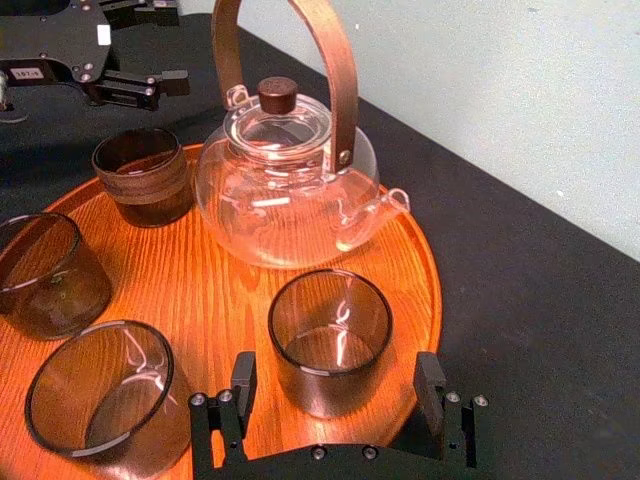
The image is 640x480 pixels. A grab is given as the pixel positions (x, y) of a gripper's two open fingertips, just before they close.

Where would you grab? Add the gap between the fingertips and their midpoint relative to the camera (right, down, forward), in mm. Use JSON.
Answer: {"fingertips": [[253, 340], [405, 347]], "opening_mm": 88, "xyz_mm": [4, 57, 229]}

